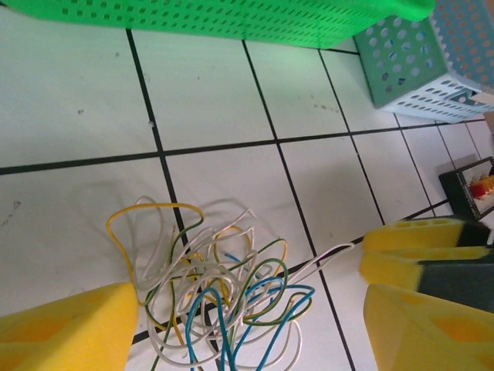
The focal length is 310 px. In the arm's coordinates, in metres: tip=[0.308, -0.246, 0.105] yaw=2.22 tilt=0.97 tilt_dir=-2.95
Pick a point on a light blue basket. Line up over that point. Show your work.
Light blue basket: pixel (426, 67)
Where the gripper would land: (157, 302)
Offset right in the image ~ 0.218 m
Offset up in the image ~ 0.213 m
Image right, in the arm's axes = (cos(yaw), sin(yaw)) = (cos(2.22), sin(2.22)) = (-0.605, 0.797)
Image up, in the arm's axes = (-sin(yaw), cos(yaw)) = (-0.797, -0.605)
Move = offset right * image right + offset up * image up = 0.218 * (-0.605, 0.797) + 0.213 * (-0.797, -0.605) = (-0.302, 0.045) m
Goal = tip + move = (0.308, -0.246) + (-0.302, 0.045) = (0.006, -0.201) m
Length of the move = sqrt((-0.302)**2 + 0.045**2) = 0.305 m
Already lined up (within 0.02 m)? 0.305 >= 0.02, so no
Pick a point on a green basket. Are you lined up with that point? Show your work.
Green basket: pixel (316, 23)
Where the gripper would land: (157, 302)
Offset right in the image ~ 0.095 m
Offset up in the image ~ 0.216 m
Image right, in the arm's axes = (cos(yaw), sin(yaw)) = (cos(2.22), sin(2.22)) = (-0.605, 0.797)
Image up, in the arm's axes = (-sin(yaw), cos(yaw)) = (-0.797, -0.605)
Move = offset right * image right + offset up * image up = 0.095 * (-0.605, 0.797) + 0.216 * (-0.797, -0.605) = (-0.230, -0.055) m
Goal = tip + move = (0.308, -0.246) + (-0.230, -0.055) = (0.078, -0.301) m
Length of the move = sqrt((-0.230)**2 + (-0.055)**2) = 0.236 m
Lined up (within 0.02 m)? 0.236 >= 0.02, so no
